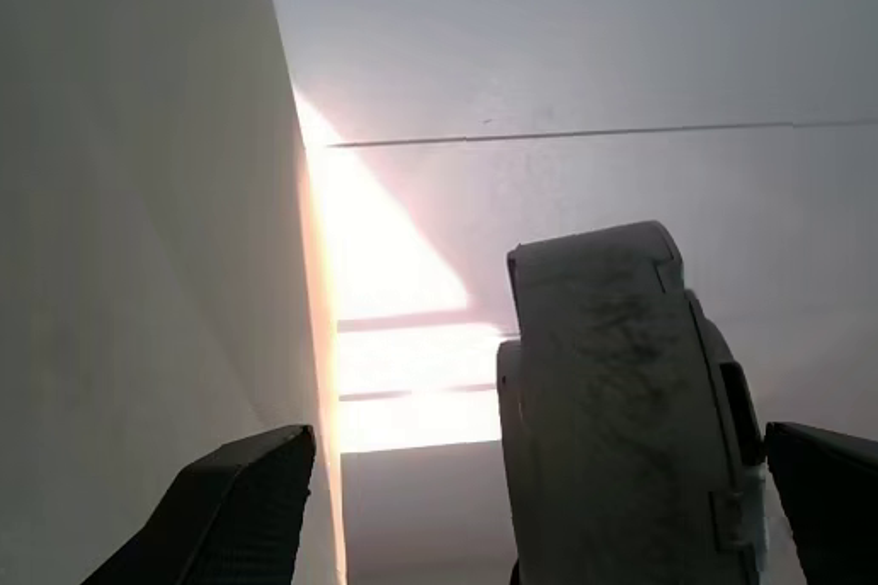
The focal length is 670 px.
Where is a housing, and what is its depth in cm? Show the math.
Pixel: (627, 500)
Edges: (511, 503), (763, 511)
Apparent size = √((763 − 511)² + (511 − 503)²) = 252 px
True size ≈ 3.6 cm
Depth = focal length × true size ÷ apparent size = 670 × 3.6 ÷ 252 = 9.6 cm
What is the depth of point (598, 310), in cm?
10.6
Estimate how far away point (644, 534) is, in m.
0.094
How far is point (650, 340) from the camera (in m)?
0.101
